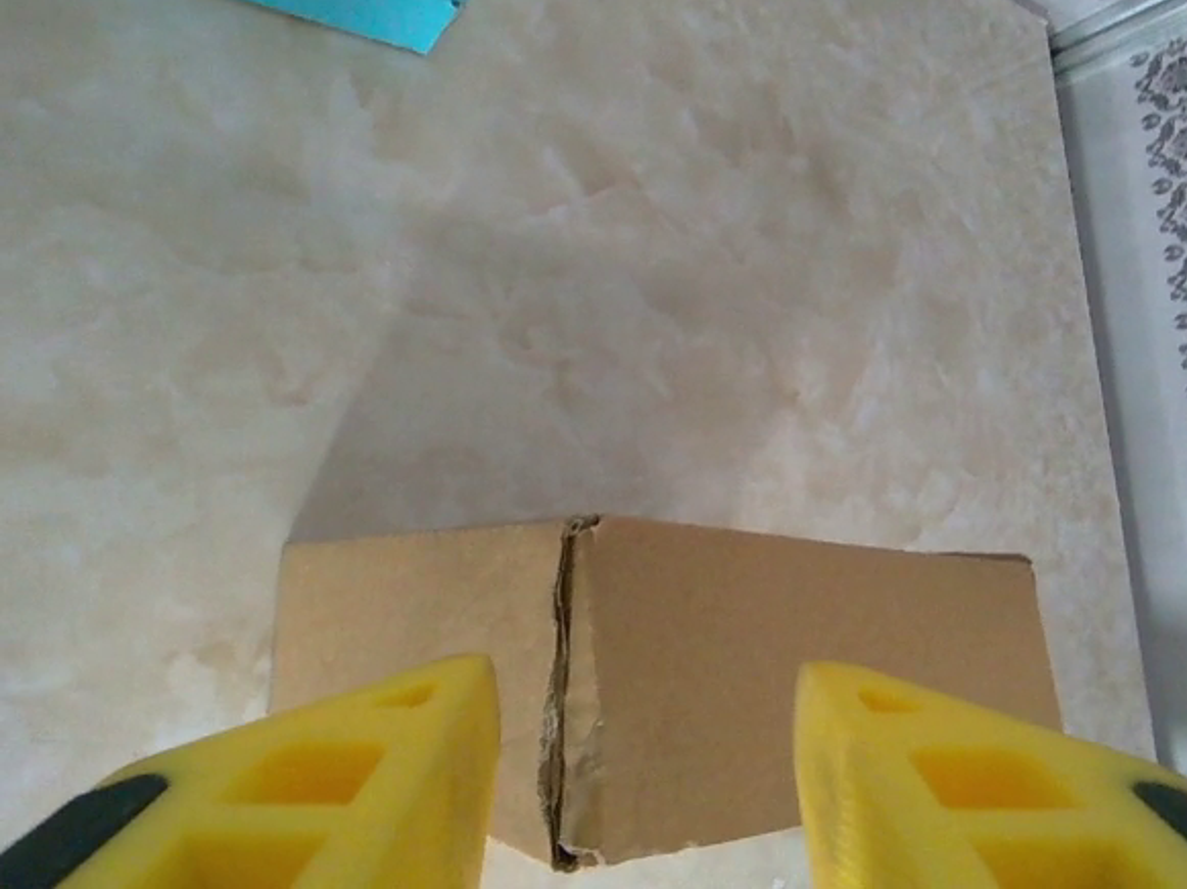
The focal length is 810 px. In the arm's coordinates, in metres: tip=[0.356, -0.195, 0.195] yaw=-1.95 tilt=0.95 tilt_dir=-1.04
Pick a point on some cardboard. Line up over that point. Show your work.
Cardboard: at (646, 642)
Going straight down, the gripper lands at: (230, 640)
Offset right in the picture ~ 0.025 m
Offset up in the picture ~ 0.006 m
Picture right, in the arm's axes = (cos(yaw), sin(yaw)) = (cos(-1.95), sin(-1.95)) = (-0.370, -0.929)
Picture up, in the arm's axes = (-sin(yaw), cos(yaw)) = (0.929, -0.370)
Move = offset right * picture right + offset up * picture up = 0.025 * (-0.370, -0.929) + 0.006 * (0.929, -0.370) = (-0.004, -0.025) m
New position = tip + move = (0.356, -0.195) + (-0.004, -0.025) = (0.352, -0.220) m
Length of the move = sqrt((-0.004)**2 + (-0.025)**2) = 0.025 m
Already lined up (within 0.02 m)? 0.025 >= 0.02, so no
